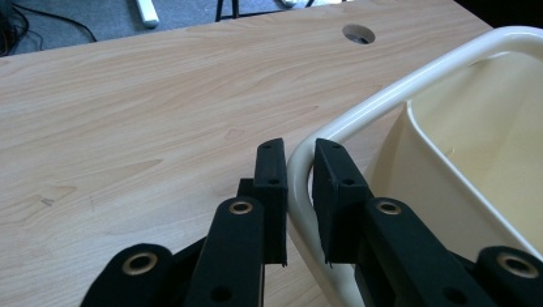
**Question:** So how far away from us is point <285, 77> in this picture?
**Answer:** 34.5 centimetres.

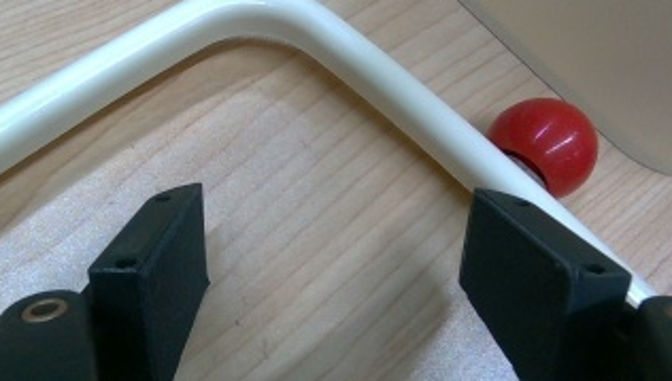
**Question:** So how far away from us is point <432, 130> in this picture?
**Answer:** 10.9 centimetres.

